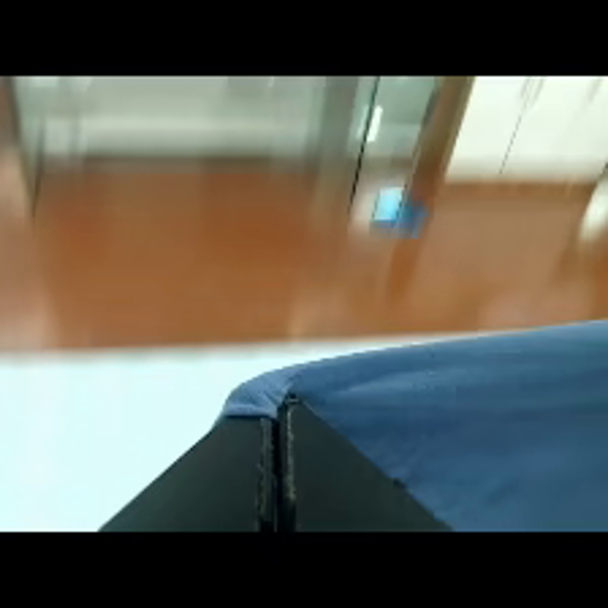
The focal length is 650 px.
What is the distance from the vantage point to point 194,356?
931 millimetres

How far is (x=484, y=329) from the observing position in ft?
3.463

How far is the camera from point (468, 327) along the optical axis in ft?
3.472
